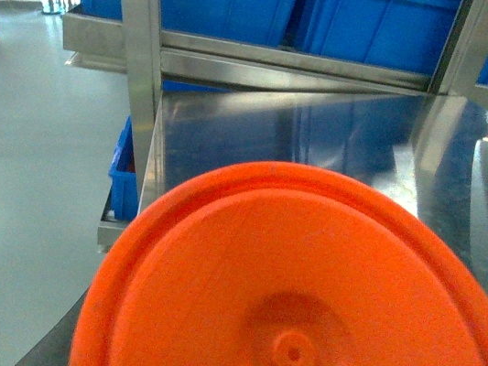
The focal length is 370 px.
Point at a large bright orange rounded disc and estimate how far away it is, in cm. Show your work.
Location: (275, 264)
Endpoints: (103, 264), (460, 264)
Span in the image = 460 − 103 = 357 px
Physical span ≈ 7.6 cm
Distance from the camera = focal length × physical span ÷ span in the image = 370 × 7.6 ÷ 357 = 7.9 cm
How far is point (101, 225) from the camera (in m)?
0.998
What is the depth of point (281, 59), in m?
0.759
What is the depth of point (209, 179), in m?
0.090
